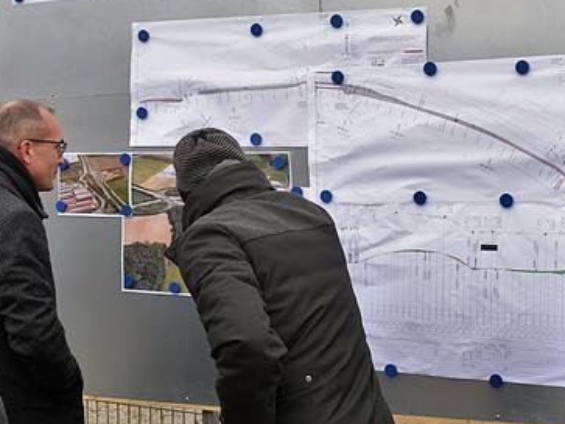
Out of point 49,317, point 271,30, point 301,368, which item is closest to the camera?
point 301,368

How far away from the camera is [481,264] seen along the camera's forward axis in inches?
128

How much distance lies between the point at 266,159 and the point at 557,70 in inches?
42.5

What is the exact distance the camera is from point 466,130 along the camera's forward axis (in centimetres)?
328

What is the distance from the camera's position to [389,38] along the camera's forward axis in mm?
3369

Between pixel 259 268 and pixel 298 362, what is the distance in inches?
9.9

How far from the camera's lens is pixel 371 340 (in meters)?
3.48

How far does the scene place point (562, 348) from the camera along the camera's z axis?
315 cm

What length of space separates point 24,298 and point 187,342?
984 mm

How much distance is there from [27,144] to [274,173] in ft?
2.84

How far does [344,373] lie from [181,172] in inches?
27.7

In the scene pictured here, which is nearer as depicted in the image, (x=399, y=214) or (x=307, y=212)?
(x=307, y=212)

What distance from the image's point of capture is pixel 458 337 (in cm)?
333

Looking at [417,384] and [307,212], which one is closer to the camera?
[307,212]

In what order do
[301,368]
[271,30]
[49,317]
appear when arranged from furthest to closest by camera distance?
1. [271,30]
2. [49,317]
3. [301,368]

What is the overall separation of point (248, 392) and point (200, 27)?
1.76 m

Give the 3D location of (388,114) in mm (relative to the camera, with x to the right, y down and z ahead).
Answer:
(359, -330, 3395)

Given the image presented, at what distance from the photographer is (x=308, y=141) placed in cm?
355

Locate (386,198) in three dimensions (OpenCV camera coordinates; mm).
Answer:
(354, -46, 3424)

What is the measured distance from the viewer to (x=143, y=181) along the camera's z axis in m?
3.89

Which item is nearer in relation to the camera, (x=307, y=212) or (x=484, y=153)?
(x=307, y=212)

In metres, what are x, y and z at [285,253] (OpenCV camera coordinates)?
(0.01, 0.10, 2.57)

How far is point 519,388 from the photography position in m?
3.25
